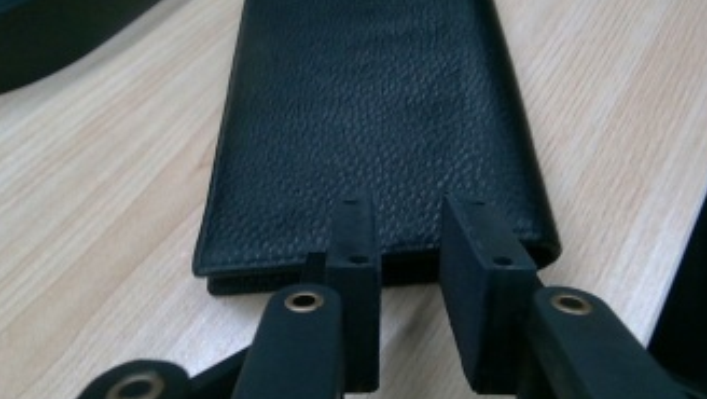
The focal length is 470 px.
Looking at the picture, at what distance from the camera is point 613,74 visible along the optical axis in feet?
0.511

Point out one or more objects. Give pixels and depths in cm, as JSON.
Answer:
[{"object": "wallet", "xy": [371, 106], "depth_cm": 14.0}]

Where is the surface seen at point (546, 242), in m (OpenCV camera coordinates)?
(0.046, 0.010, 0.111)

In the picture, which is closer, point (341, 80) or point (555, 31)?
point (341, 80)

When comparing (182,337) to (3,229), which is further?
(3,229)

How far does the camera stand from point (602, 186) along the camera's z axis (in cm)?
13.4

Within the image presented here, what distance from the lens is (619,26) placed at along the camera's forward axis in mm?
167

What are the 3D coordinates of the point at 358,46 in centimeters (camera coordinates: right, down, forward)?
(0.2, -5.3, 16.2)

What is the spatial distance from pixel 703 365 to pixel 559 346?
2.90 inches

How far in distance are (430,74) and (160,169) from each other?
0.318 feet

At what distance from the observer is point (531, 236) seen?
0.342ft

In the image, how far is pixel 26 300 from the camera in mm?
143

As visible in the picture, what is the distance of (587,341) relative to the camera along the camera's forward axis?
0.199 ft

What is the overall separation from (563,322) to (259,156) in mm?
93

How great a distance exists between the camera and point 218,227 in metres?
0.122

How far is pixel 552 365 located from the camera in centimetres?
6.2

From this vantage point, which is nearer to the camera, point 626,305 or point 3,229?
point 626,305

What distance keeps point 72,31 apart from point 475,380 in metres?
0.211
